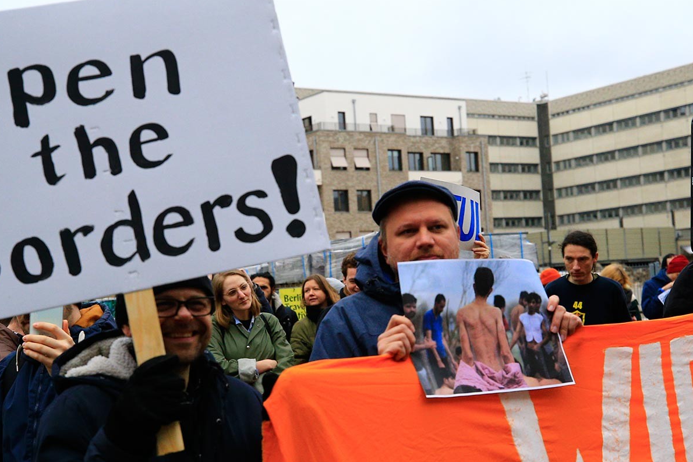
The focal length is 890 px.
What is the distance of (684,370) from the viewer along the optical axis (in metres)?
3.07

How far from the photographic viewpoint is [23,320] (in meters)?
3.88

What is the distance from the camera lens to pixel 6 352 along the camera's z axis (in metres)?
3.81

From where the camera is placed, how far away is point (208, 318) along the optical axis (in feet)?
7.39

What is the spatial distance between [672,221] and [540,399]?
77.7m

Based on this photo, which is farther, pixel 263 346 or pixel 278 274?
pixel 278 274

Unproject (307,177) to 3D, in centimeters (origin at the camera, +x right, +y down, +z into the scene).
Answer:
(-9, -13, 213)

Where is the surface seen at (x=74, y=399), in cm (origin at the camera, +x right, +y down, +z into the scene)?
(-66, 41, 213)

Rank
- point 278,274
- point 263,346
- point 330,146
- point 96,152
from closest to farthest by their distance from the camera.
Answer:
point 96,152 → point 263,346 → point 278,274 → point 330,146

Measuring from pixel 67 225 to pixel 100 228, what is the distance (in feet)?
0.24

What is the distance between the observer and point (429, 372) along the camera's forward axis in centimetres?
259

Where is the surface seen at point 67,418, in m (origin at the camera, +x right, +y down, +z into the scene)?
(-0.67, 0.45, 2.10)

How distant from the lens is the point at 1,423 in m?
2.93

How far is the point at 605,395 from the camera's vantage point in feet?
9.45

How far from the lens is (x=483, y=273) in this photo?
8.91 ft

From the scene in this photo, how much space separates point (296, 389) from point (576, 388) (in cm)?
95

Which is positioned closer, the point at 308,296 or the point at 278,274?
the point at 308,296

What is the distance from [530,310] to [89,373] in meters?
1.33

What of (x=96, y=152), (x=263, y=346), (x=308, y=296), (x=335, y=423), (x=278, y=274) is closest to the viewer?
(x=96, y=152)

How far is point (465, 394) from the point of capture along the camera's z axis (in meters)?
2.59

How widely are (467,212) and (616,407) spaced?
421cm

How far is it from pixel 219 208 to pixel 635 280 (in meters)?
38.9

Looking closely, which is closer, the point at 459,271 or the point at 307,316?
the point at 459,271
